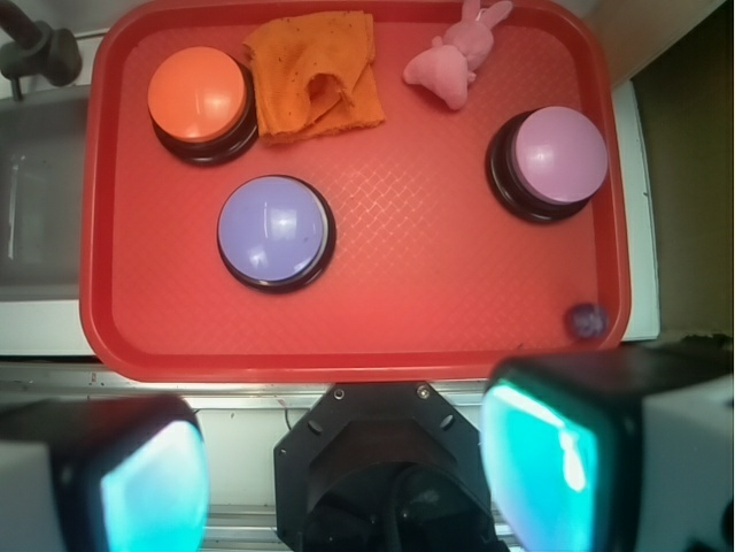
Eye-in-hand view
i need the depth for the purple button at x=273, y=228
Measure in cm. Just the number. 25.1
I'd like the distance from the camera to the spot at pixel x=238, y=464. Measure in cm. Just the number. 27.5
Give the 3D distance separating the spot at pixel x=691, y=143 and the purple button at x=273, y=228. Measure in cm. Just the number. 31.2
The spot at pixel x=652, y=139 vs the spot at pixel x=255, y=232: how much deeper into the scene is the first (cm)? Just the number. 3.8
